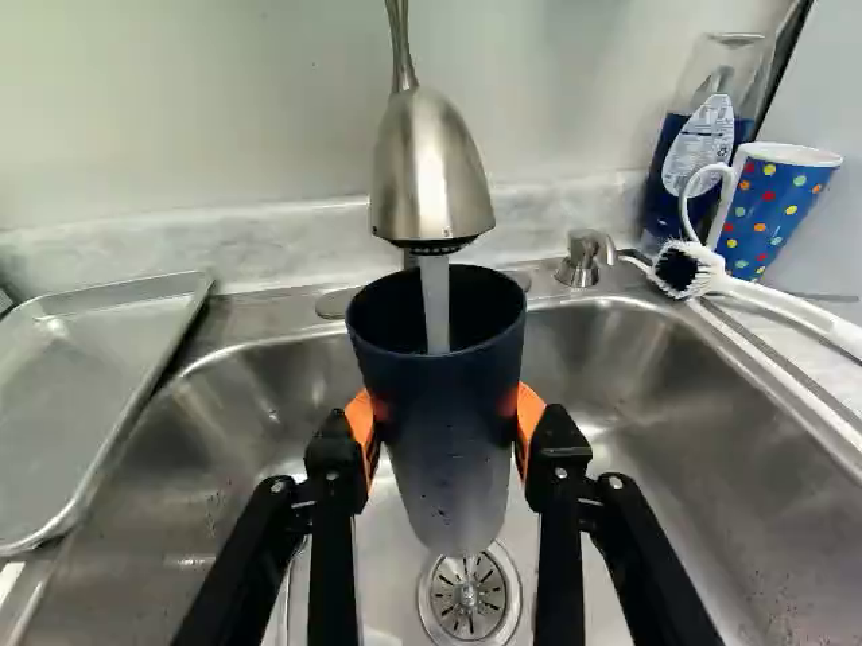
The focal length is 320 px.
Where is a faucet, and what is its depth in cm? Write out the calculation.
Pixel: (590, 248)
Edges: (579, 287), (597, 232)
Size in the image = √((597 − 579)² + (287 − 232)²) = 58 px
Physical size ≈ 6.8 cm
Distance from the camera = focal length × physical size ÷ size in the image = 320 × 6.8 ÷ 58 = 37.5 cm
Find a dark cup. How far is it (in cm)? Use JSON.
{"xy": [445, 407], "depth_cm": 11.1}
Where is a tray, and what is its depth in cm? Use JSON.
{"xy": [85, 353], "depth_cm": 33.8}
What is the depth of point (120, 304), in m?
0.40
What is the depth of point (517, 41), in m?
0.34
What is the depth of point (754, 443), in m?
0.29
